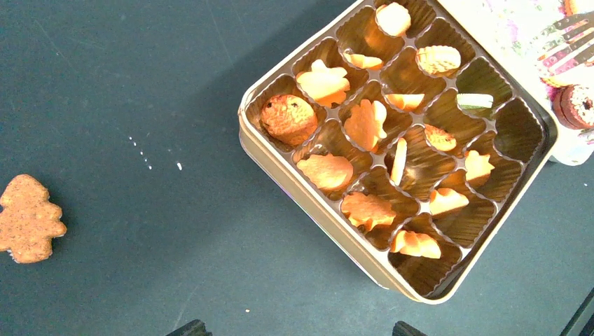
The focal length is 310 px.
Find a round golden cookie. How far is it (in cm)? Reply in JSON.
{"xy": [438, 57], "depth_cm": 23.0}
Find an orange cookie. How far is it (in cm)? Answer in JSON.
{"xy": [31, 225], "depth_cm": 19.2}
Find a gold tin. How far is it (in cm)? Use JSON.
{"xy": [510, 131], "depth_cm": 25.0}
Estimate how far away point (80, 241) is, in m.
0.21
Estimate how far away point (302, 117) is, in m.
0.21
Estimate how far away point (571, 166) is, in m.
0.29
